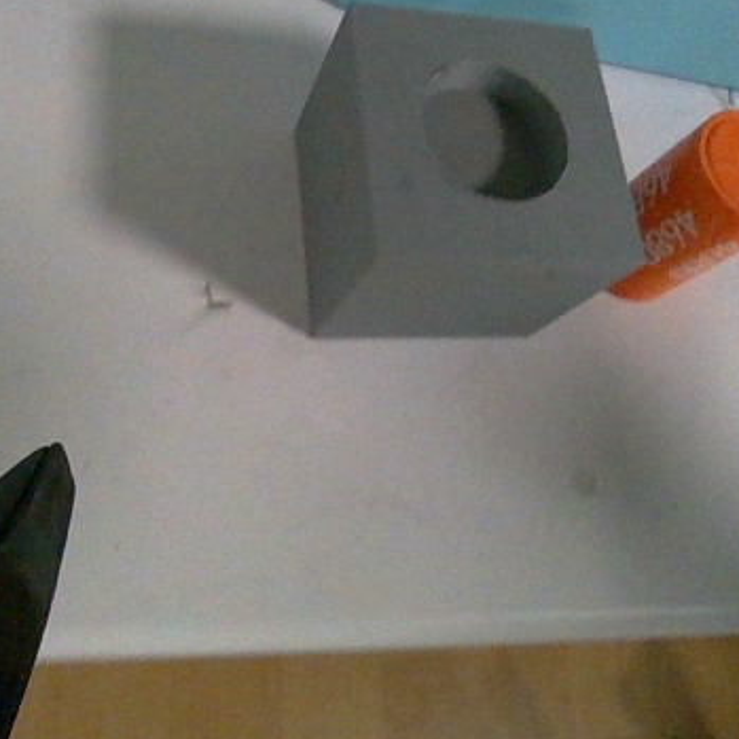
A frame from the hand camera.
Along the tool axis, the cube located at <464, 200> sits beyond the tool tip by 15.5 cm.
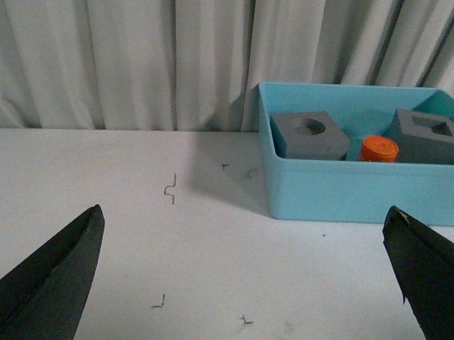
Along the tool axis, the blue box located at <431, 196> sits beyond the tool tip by 25.4 cm.
